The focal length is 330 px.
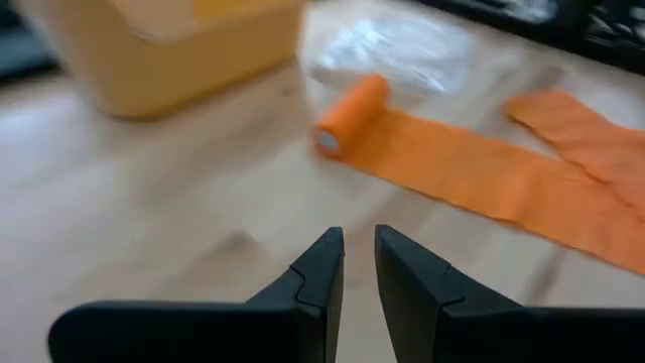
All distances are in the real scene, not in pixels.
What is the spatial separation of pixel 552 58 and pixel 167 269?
52.9 centimetres

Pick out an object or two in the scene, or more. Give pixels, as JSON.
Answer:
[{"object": "crumpled clear plastic wrapper", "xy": [388, 48]}]

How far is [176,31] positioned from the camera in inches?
10.92

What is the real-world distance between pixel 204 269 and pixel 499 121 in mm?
312

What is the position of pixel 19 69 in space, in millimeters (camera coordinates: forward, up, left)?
(355, 126, 334)

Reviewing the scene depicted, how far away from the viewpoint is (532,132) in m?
0.326

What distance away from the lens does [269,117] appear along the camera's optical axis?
327 millimetres

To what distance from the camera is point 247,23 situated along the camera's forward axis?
32.1 cm

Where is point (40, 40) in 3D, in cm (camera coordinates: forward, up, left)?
(39.5, 17.5, 34.6)

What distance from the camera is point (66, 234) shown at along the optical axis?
0.741 feet

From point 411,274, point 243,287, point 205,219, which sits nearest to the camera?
point 411,274

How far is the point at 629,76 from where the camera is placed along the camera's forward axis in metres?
0.419

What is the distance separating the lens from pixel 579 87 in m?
0.394

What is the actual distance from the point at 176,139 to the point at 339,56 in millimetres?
229

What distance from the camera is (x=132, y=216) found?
0.239m

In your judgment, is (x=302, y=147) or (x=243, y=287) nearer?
(x=243, y=287)

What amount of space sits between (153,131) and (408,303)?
305 millimetres

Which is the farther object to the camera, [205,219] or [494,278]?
[205,219]
